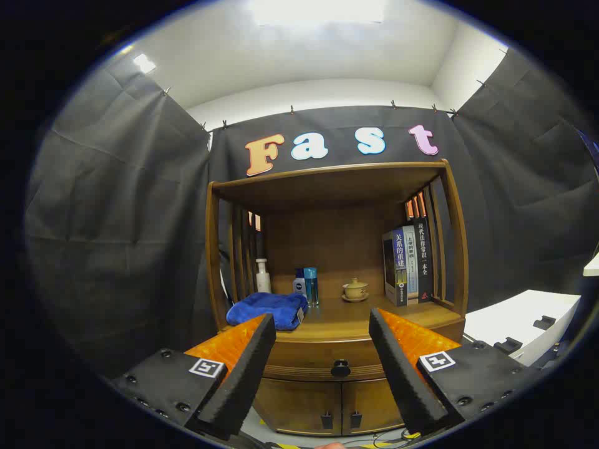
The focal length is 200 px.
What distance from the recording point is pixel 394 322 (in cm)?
11.1

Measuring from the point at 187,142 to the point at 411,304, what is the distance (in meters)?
1.588

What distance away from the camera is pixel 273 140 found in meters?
1.371

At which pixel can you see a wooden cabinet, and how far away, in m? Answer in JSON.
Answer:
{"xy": [339, 349], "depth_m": 0.338}

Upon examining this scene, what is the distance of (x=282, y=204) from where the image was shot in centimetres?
67.6

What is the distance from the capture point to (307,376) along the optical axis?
1.056 feet

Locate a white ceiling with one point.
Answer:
[314, 56]

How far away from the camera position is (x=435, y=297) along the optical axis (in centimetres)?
44.4

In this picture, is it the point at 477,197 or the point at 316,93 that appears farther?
the point at 316,93

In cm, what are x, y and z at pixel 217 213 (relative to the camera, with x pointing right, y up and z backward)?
(-20.8, 3.3, -48.7)

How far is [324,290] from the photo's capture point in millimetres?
722

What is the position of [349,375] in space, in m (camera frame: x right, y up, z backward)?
(0.096, -0.365, -0.307)

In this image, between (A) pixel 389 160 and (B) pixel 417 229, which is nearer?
(B) pixel 417 229

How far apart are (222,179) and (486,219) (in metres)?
1.845

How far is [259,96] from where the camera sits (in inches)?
64.80

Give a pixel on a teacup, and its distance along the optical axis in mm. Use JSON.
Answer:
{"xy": [355, 289], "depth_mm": 608}

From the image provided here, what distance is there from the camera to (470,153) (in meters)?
1.074

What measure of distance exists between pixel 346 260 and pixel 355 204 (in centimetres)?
24.1

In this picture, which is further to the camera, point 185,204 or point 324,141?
point 324,141

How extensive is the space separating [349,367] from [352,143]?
1385mm
